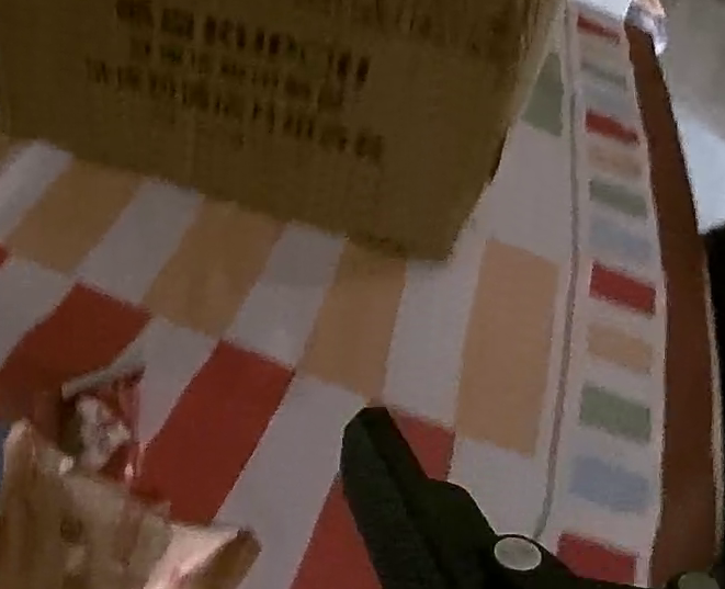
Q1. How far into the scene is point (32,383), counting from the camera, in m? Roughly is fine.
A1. 0.23 m

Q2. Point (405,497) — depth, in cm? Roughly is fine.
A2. 10 cm

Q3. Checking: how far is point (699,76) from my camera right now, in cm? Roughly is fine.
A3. 222 cm

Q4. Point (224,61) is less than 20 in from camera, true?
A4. yes

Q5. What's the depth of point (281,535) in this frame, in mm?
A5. 229 mm

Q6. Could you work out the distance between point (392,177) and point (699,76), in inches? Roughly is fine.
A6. 96 in

